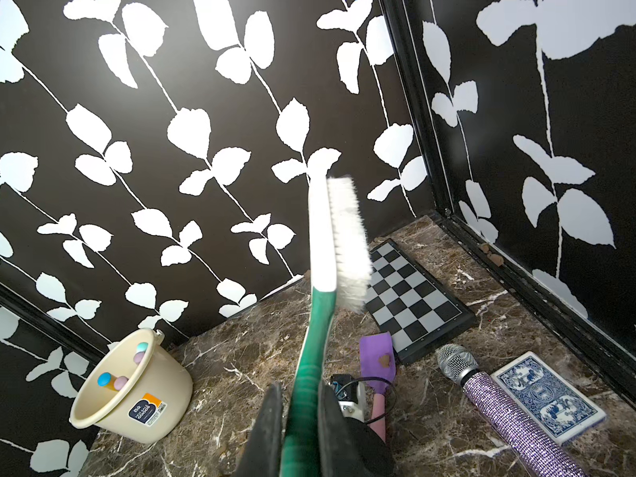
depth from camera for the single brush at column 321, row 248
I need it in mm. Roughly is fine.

Around 129 mm.

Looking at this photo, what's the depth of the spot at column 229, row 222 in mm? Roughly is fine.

The camera is 720 mm from the spot at column 229, row 222.

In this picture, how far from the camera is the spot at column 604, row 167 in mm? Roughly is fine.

Looks like 323 mm.

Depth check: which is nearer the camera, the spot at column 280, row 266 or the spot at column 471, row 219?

The spot at column 471, row 219 is in front.

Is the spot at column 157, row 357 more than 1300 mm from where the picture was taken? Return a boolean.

False

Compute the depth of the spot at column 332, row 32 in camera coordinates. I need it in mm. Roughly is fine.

I'd estimate 556 mm.

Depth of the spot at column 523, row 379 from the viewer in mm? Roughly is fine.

386 mm or so.

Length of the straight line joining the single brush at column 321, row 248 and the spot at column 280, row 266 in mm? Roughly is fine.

That's roughly 701 mm.

